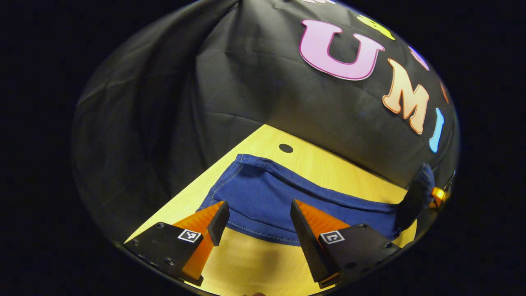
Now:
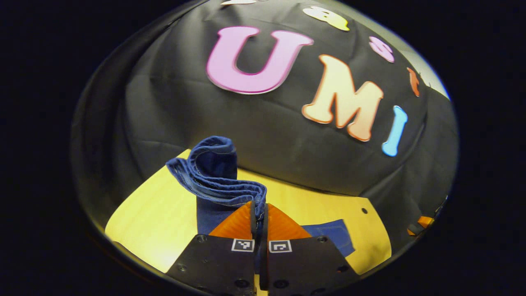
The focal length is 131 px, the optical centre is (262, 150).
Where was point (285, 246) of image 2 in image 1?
on the gripper
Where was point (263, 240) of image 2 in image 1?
on the gripper
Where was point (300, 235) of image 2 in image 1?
on the gripper
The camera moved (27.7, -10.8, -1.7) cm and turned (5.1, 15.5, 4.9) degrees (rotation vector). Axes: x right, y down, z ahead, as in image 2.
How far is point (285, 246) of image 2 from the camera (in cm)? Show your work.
In image 1: it moves with the camera, so can't triangulate
Depth ≈ 5.6 cm
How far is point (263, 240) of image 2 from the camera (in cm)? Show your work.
In image 1: it moves with the camera, so can't triangulate
Depth ≈ 7.0 cm
